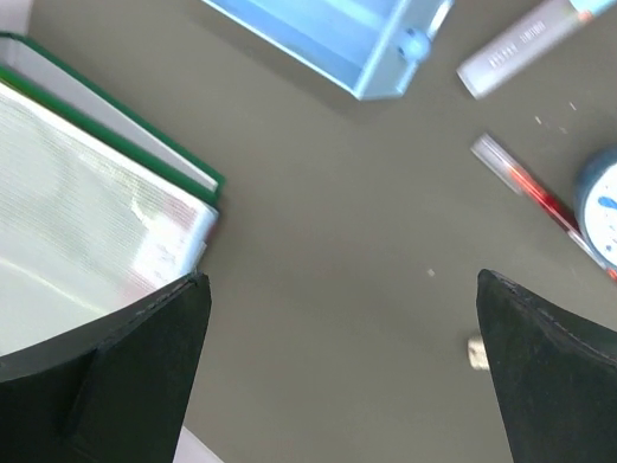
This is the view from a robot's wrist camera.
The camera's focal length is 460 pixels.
the spot at pixel (21, 403) range from camera:
68 mm
extra camera distance the spot at pixel (87, 168) compared to the spot at pixel (1, 422):
344 mm
camera range to the spot at pixel (155, 288):
436 mm
the spot at pixel (140, 410) range from camera:
104 mm
